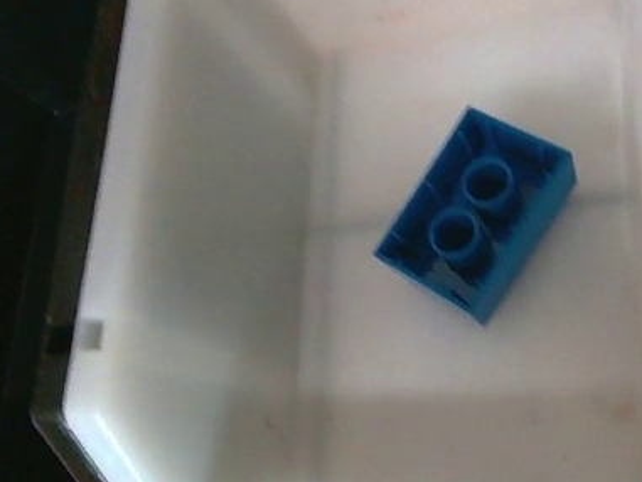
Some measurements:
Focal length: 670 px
[request] Where along the depth axis is point (235,380), counting from the camera? (in centimetres) Use a full sentence.
[reply] The distance from the camera to point (235,380) is 16.2 centimetres.
[request] Point (12,430) is how far from the camera? (in centimetres) Use a full sentence.
[reply] The estimated depth of point (12,430) from the camera is 24.1 centimetres.
[request] Compute the depth of point (19,361) in camera coordinates. (in centimetres) Use a full sentence.
[reply] The depth of point (19,361) is 25.0 centimetres.
[request] How far away does point (388,157) sit from the point where this was shot? (in centimetres) Use a full sentence.
[reply] Point (388,157) lies at roughly 21.0 centimetres from the camera.
[request] Could you estimate how far point (383,118) is from the camera? (in centimetres) Use a full sentence.
[reply] The camera is separated from point (383,118) by 21.6 centimetres.
[request] Distance between point (440,292) and point (383,118) please
(in centimetres) Use a full sentence.
[reply] Measured point to point, point (440,292) and point (383,118) are 7.0 centimetres apart.
